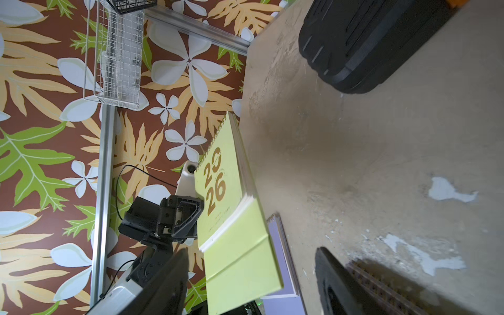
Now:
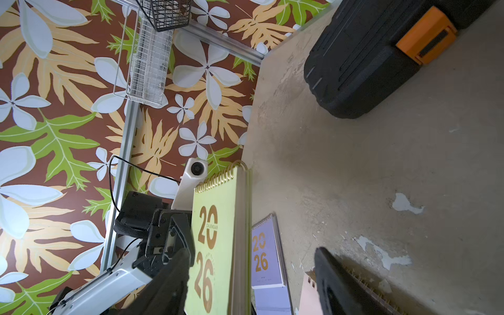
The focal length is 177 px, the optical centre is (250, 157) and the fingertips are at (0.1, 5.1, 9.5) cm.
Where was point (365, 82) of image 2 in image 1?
[384, 37]
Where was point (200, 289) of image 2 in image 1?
out of view
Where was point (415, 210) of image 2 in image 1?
[463, 197]
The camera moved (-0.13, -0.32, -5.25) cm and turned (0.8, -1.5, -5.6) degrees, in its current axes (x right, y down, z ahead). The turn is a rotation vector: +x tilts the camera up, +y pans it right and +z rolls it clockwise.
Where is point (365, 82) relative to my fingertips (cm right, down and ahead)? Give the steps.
Same point in image 1: (384, 37)
Lens distortion: small
Corrected for the turn = (384, 37) rotated by (-0.8, 1.5, 5.6) degrees = (401, 52)
Parallax in x = 401 − 365 = 36 px
Pixels from centre = 401 − 250 = 151 px
Depth = (focal length × move right − pixels from centre × move ahead) ÷ parallax = (177 × (-0.13) − 151 × (-5.25)) ÷ 36 = (-23.01 − (-792.75)) ÷ 36 = 769.74 ÷ 36 = 21.4 cm
Right of the camera ≈ 13.8 cm
Down from the camera ≈ -8.4 cm
Offset = (right, down, depth) − fingertips = (13.8, -8.4, 21.4) − (0.1, 5.1, 9.5) = (13.7, -13.5, 11.9) cm
Would the fingertips close on that exact spot? no
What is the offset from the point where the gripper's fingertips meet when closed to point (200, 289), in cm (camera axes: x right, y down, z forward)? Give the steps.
Same point in image 1: out of view, so can't triangulate
Depth ≈ 15.8 cm
Right of the camera ≈ -4.5 cm
Down from the camera ≈ 11.0 cm
Offset = (right, down, depth) − fingertips = (-4.5, 11.0, 15.8) − (0.1, 5.1, 9.5) = (-4.6, 5.9, 6.3) cm
Would the fingertips close on that exact spot? no
